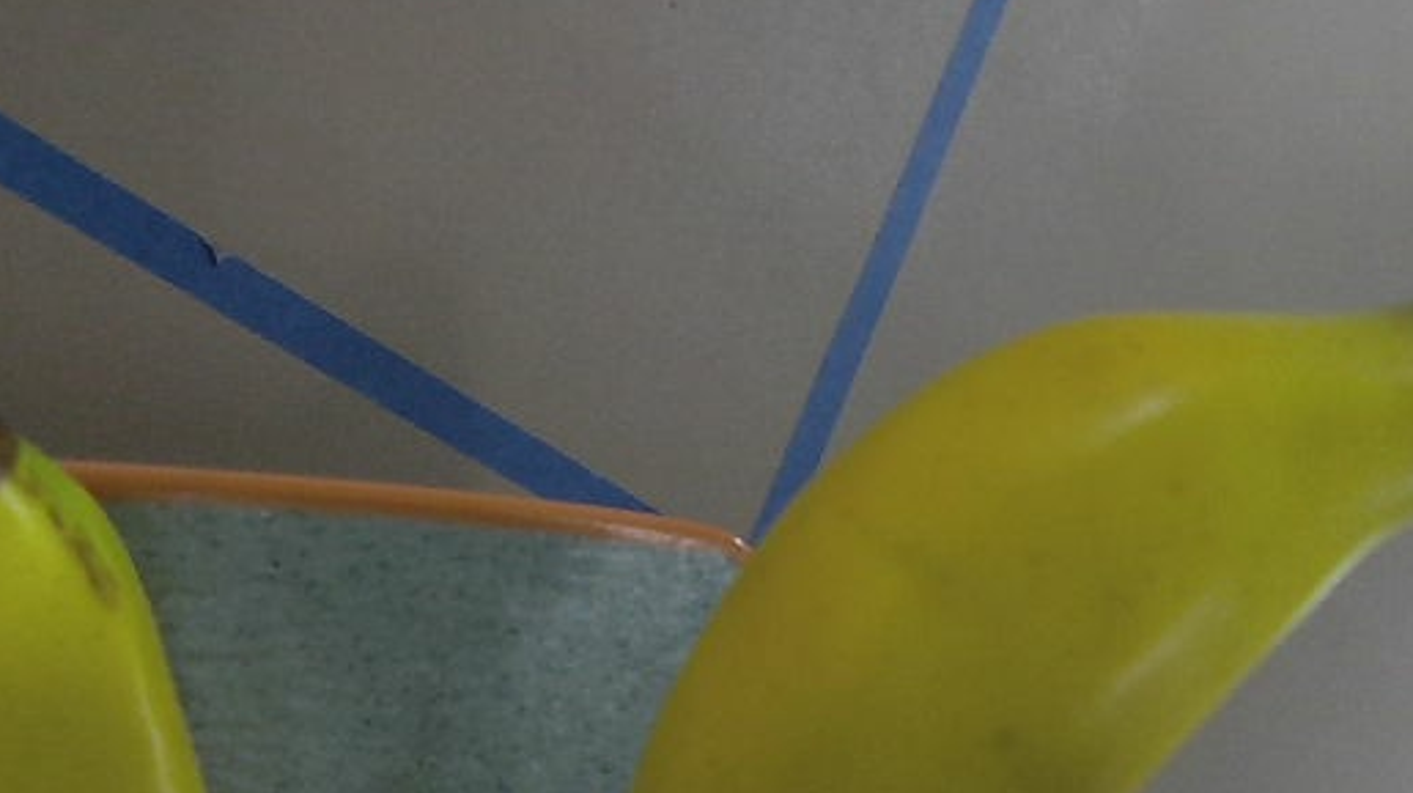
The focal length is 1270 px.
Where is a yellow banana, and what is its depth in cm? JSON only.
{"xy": [1027, 583], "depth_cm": 13.2}
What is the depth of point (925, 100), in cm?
32.4
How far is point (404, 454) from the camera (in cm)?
24.2
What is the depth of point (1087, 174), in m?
0.36
